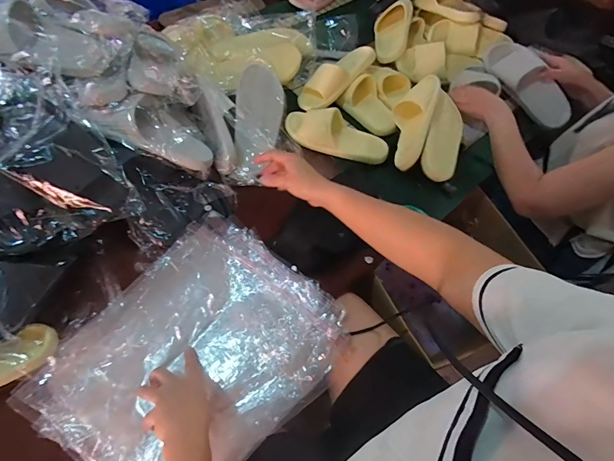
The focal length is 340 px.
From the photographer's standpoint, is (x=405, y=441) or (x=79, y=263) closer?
(x=405, y=441)

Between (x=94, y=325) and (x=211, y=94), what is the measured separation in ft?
1.722

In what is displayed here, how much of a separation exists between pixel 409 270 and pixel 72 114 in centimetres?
66.3

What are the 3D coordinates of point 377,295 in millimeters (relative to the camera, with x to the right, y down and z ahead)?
(149, 137, 728)

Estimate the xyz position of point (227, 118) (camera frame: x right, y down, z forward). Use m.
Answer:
(-0.176, -0.250, 0.762)

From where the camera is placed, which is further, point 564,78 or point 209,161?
point 564,78

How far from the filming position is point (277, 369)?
0.563 m

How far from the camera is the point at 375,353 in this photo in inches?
23.62

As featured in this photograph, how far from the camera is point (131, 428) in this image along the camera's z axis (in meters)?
0.517

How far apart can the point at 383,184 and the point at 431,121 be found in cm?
17.1

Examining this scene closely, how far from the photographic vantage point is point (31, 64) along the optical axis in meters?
0.653

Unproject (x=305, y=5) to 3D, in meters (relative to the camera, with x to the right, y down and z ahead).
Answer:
(-0.007, -0.755, 1.154)

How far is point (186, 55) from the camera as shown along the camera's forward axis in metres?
0.897

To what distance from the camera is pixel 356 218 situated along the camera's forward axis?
0.533 m

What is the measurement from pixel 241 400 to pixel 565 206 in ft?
2.511

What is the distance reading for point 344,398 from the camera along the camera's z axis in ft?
1.898

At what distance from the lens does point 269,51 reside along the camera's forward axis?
2.942 feet

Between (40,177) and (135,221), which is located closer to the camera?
(40,177)

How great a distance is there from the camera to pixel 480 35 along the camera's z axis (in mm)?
1028

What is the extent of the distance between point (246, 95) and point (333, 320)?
55.0cm

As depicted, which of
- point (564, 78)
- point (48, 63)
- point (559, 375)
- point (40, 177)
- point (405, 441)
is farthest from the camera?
point (564, 78)

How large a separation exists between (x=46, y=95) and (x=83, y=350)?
1.488 feet

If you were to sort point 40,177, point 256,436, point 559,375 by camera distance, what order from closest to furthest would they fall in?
1. point 559,375
2. point 256,436
3. point 40,177
